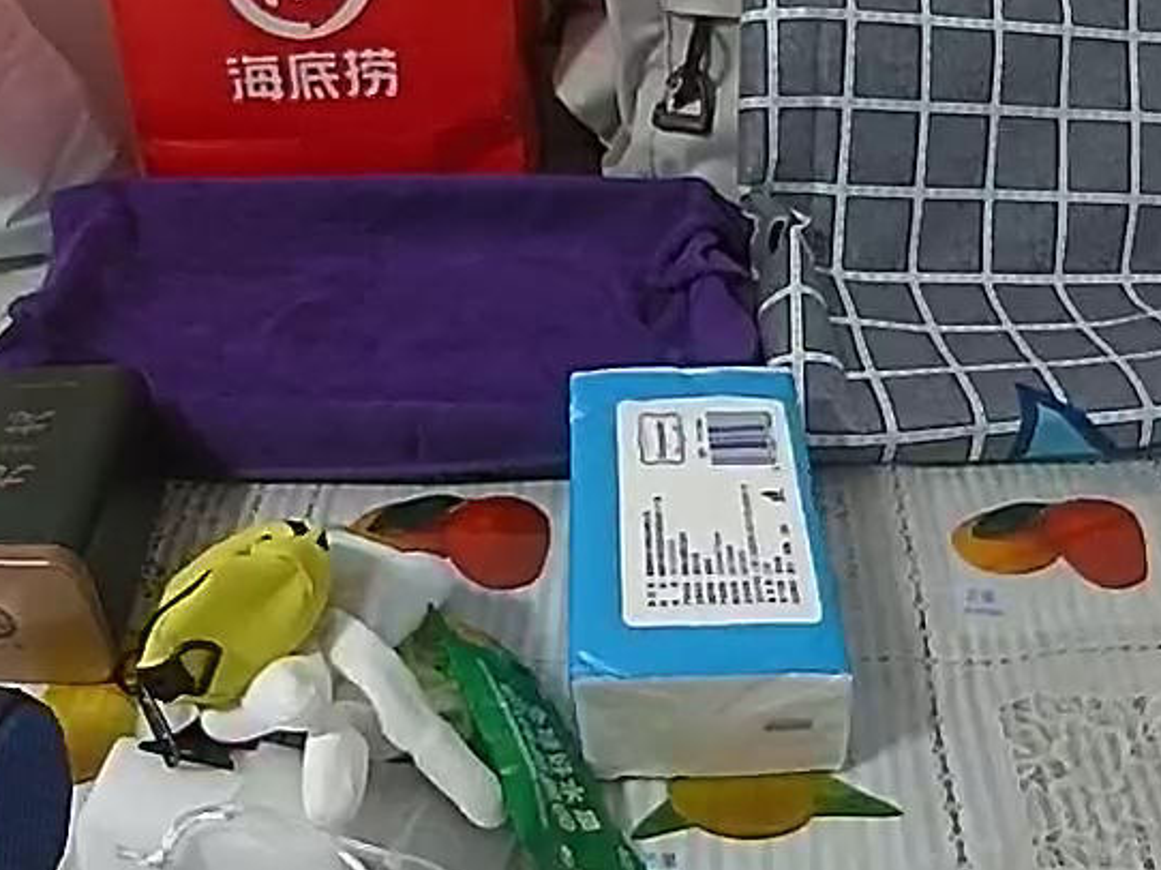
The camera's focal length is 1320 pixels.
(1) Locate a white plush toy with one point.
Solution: [348, 706]
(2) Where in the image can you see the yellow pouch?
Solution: [238, 590]
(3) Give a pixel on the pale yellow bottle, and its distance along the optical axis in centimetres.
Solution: pale yellow bottle not found
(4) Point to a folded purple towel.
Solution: [388, 324]
